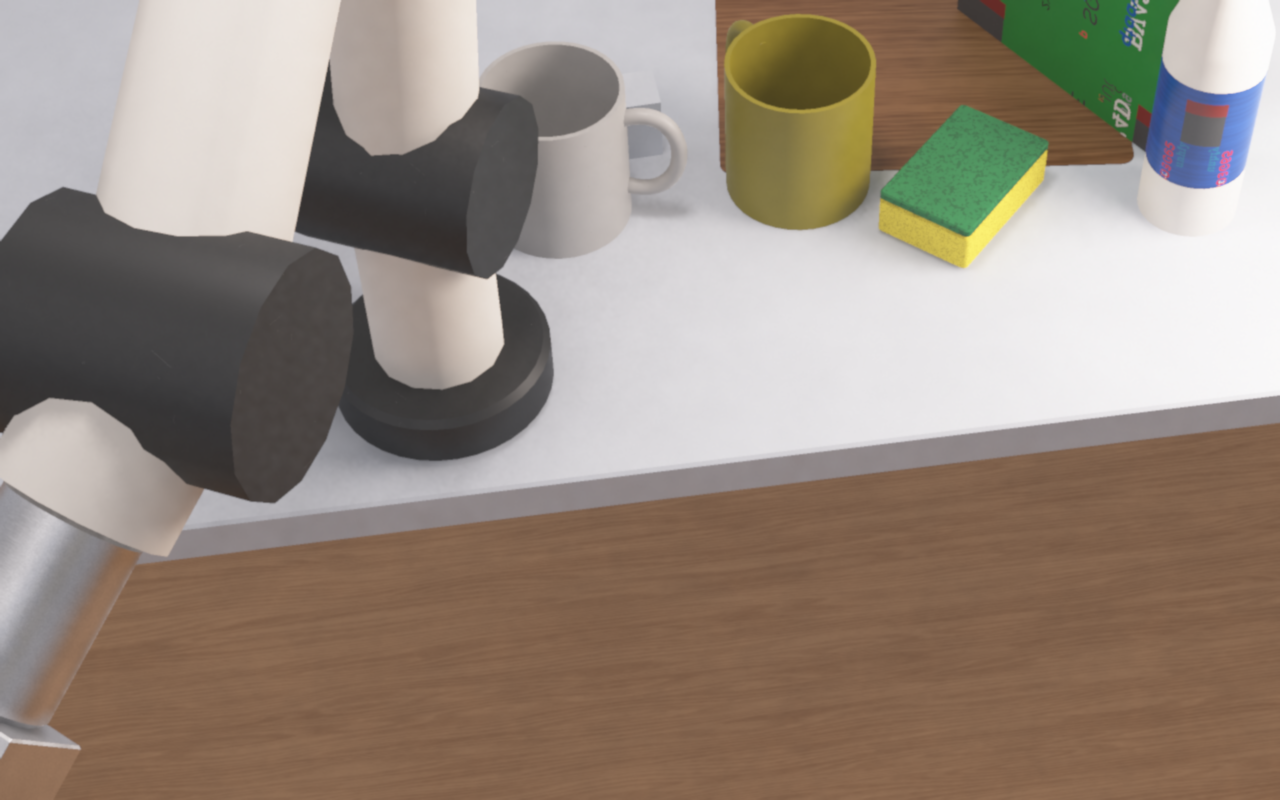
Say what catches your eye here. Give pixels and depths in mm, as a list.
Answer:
- mug [587, 159]: 1311 mm

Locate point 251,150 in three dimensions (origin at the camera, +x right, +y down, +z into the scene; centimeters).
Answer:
(-14.4, -9.2, 82.2)

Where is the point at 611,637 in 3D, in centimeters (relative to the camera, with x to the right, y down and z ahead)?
(-2.7, 22.8, 213.9)

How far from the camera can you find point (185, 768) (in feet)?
6.76

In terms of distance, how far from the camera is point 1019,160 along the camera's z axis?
1.36m

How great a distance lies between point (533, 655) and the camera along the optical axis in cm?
212.9

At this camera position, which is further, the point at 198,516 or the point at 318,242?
the point at 318,242

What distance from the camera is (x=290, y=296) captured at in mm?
800

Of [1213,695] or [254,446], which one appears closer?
[254,446]

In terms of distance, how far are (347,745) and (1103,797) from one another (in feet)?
2.28

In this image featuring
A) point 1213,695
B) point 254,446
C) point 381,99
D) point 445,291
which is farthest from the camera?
point 1213,695

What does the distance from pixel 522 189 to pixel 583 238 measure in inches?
6.65

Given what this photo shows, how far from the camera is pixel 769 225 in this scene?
137.6 centimetres

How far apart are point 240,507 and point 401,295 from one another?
159 mm

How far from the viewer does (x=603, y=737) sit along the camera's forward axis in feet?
6.78

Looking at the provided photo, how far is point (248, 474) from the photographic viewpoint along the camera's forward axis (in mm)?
802

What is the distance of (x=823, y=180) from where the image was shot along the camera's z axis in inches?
52.89

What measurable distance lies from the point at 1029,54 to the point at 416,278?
1.613 feet
